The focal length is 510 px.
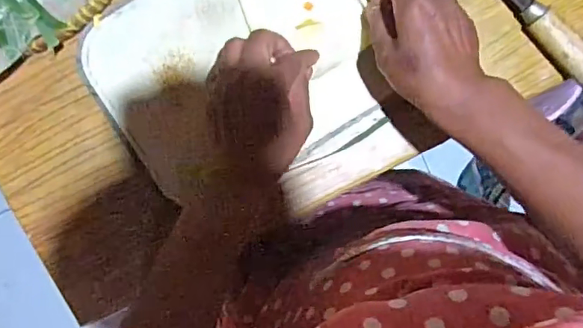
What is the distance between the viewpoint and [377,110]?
0.466m

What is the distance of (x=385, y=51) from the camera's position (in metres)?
0.398

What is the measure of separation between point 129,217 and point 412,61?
10.99 inches

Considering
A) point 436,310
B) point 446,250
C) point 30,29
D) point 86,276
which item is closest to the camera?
point 436,310

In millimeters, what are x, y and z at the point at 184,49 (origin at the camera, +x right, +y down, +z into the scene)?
(-96, -101, 446)

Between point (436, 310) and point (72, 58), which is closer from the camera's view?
point (436, 310)

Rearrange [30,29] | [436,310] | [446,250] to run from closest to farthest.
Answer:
1. [436,310]
2. [446,250]
3. [30,29]

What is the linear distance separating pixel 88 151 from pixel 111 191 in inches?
1.65

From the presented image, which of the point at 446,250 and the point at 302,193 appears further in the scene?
the point at 302,193

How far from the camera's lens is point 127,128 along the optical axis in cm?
44.9

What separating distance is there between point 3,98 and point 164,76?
14.3cm

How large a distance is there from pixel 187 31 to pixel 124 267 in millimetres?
219

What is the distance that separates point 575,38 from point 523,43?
0.137 ft

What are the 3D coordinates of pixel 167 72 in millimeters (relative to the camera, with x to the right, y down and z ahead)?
(-111, -81, 448)

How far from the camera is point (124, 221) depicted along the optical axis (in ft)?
1.508

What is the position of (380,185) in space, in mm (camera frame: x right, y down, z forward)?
(108, 27, 634)

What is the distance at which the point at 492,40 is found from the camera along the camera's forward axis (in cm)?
47.1

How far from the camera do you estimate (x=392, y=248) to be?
37.1cm

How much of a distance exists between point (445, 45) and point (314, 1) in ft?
0.433

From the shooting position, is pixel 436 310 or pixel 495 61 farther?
pixel 495 61

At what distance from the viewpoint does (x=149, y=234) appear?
18.01 inches

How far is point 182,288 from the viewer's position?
452mm

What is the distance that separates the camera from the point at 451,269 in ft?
1.107
